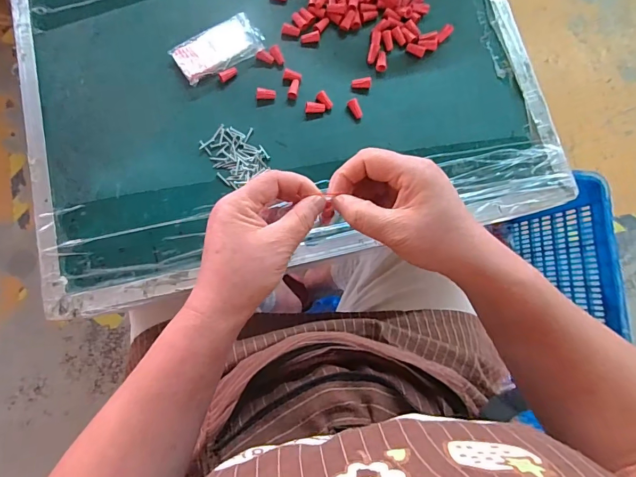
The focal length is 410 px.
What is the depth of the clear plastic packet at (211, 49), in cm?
48.6
